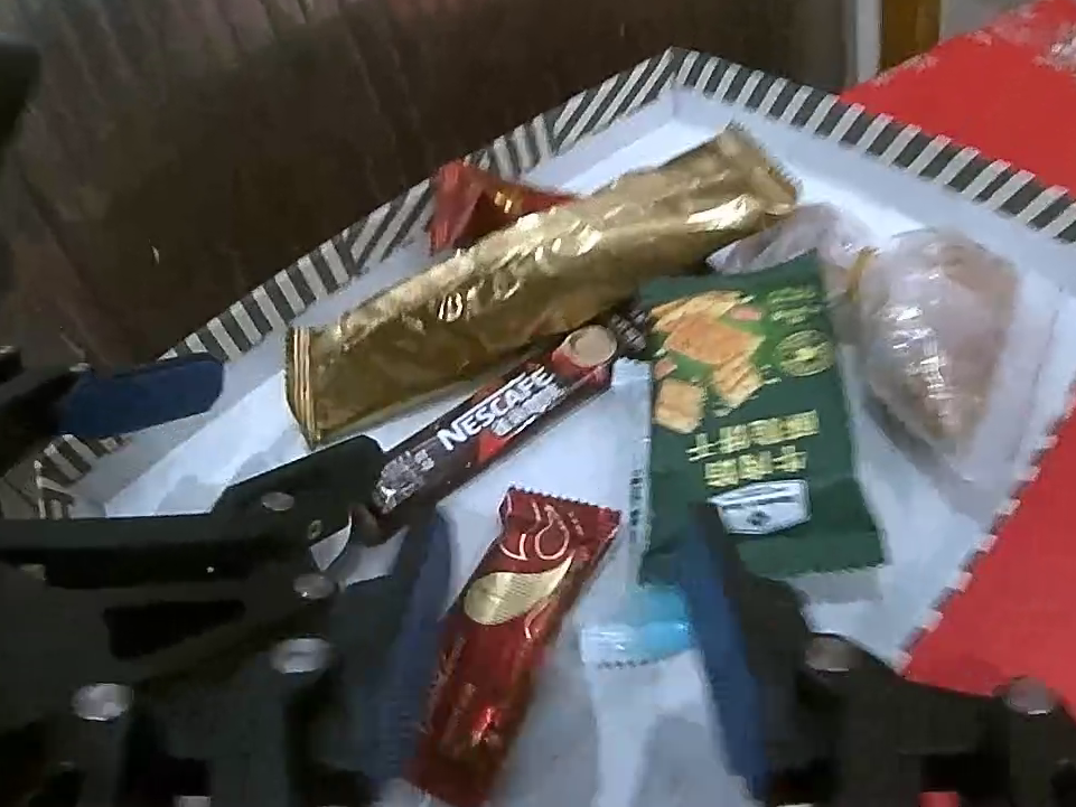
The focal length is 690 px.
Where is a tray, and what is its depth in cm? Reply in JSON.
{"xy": [619, 790], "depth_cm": 13.3}
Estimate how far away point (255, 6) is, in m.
0.34
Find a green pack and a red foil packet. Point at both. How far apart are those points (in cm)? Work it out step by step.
Green pack: at (750, 432), depth ≈ 15.4 cm
Red foil packet: at (532, 573), depth ≈ 16.4 cm
Gap across the image ≈ 6.2 cm
Depth gap = 16.4 - 15.4 = 1.0 cm
Straight-line distance = sqrt(gap across the image^2 + depth gap^2) = sqrt(6.2^2 + 1.0^2) = 6.3 cm
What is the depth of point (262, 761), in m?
0.06
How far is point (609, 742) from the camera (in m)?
0.14
